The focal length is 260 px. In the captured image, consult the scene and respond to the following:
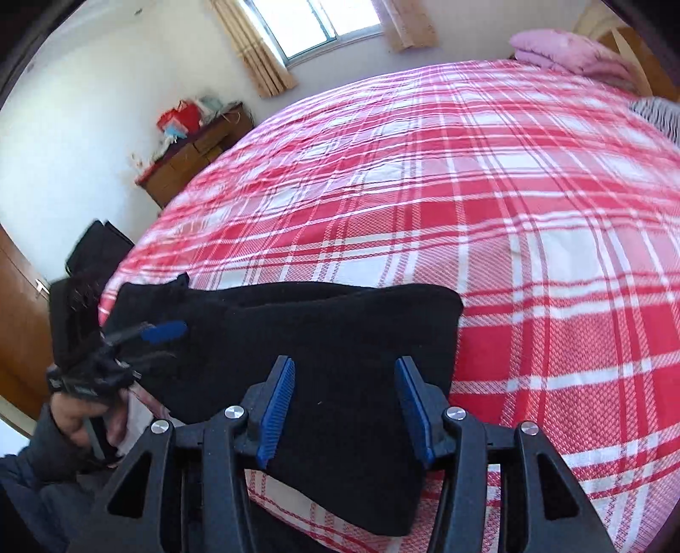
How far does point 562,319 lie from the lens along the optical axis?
108 millimetres

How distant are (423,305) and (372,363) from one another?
0.05 metres

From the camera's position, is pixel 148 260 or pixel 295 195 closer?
pixel 295 195

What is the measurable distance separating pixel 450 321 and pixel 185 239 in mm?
497

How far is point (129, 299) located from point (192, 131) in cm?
240.4

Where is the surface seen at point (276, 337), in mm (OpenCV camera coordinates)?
(-49, 33, 187)

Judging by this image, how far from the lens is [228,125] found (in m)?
1.92

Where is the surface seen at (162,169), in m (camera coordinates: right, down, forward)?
(-1.410, -0.968, 1.518)

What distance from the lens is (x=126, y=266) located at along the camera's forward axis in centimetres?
53.6

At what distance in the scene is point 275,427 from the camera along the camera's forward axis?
79 mm

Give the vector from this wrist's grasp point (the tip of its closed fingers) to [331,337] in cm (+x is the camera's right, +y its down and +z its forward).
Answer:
(-0.8, -0.7, 3.7)

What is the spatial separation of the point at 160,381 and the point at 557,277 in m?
0.37

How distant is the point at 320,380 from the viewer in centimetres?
15.4

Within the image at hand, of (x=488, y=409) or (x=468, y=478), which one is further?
(x=488, y=409)

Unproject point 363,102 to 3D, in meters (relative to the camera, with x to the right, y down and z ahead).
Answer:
(0.063, -0.556, 0.615)

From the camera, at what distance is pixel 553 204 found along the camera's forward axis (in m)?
0.15

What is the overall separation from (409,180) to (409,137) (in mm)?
140

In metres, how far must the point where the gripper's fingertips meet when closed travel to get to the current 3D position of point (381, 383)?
0.03

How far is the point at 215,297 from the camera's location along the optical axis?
25.9 cm

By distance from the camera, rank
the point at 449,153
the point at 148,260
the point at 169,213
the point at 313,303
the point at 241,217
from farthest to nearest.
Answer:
the point at 169,213 > the point at 148,260 > the point at 241,217 > the point at 449,153 > the point at 313,303

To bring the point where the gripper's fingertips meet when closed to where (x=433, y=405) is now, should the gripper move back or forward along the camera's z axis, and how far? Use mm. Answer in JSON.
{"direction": "back", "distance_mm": 49}

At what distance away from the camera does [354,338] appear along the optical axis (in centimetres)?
16.0

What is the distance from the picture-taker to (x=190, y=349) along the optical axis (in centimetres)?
23.2

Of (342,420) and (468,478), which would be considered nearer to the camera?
(468,478)

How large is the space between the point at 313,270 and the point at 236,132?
2.54 metres

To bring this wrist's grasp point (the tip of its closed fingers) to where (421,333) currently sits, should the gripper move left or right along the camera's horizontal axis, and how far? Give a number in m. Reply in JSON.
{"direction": "right", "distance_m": 0.045}

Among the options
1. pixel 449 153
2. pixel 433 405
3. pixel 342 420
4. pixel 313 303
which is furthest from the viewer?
pixel 449 153
